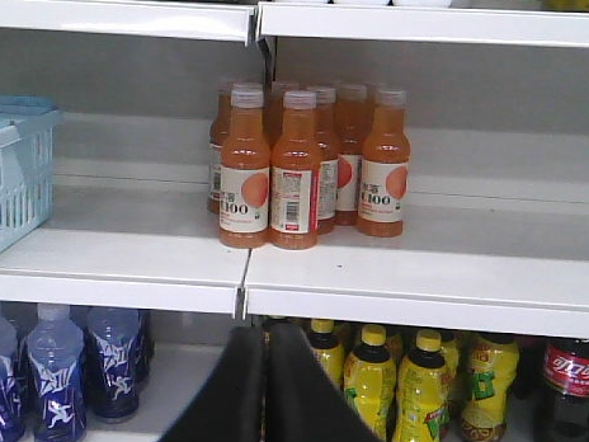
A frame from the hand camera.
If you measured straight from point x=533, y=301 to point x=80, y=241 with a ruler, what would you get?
I get 0.544 metres.
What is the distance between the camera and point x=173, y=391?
1.004 metres from the camera.
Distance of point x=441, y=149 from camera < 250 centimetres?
yes
